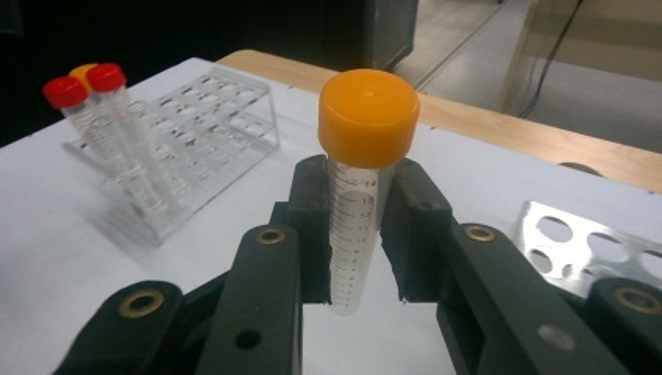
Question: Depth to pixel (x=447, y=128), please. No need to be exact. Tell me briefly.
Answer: The distance between the lens and pixel (x=447, y=128) is 41 cm.

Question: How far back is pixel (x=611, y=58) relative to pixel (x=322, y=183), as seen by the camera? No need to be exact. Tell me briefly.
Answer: From the viewpoint, pixel (x=611, y=58) is farther than pixel (x=322, y=183) by approximately 105 cm.

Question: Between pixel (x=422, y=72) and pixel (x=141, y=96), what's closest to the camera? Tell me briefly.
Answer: Of pixel (x=422, y=72) and pixel (x=141, y=96), nearest the camera position is pixel (x=141, y=96).

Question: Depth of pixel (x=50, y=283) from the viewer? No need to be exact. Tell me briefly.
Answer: The range from the camera to pixel (x=50, y=283) is 25 cm.

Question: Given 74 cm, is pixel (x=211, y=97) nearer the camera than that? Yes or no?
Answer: Yes.

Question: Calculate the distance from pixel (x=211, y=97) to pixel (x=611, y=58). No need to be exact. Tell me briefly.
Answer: Pixel (x=211, y=97) and pixel (x=611, y=58) sit about 139 cm from each other.

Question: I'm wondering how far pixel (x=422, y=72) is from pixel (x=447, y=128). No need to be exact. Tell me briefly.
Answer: The distance separating pixel (x=447, y=128) and pixel (x=422, y=72) is roughly 169 cm.

